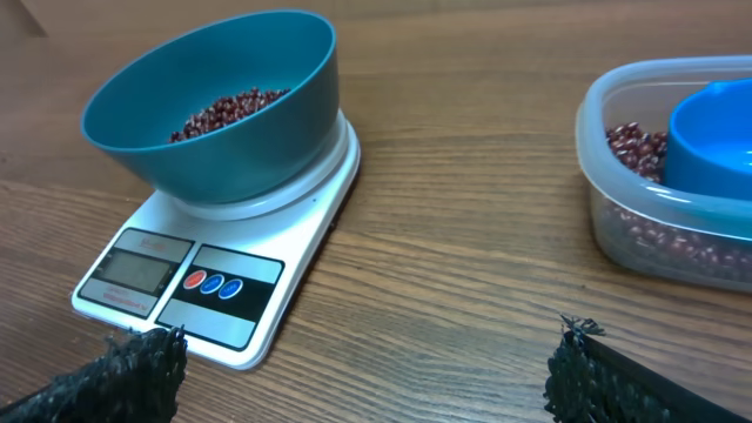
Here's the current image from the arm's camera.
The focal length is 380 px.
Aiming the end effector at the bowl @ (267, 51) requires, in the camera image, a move up.
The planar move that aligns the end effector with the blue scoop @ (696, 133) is 17.4 cm to the right and 2.4 cm up.
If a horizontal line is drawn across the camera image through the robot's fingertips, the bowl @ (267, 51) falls above it.
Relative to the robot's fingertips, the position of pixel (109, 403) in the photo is lower.
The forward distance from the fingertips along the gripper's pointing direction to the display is 14.0 cm.
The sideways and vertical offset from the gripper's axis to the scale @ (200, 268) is 11.1 cm to the left and 6.3 cm down.
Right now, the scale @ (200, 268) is 18.4 cm from the gripper tips.
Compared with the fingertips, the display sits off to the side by 16.0 cm to the left.
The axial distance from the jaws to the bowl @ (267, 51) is 26.5 cm.
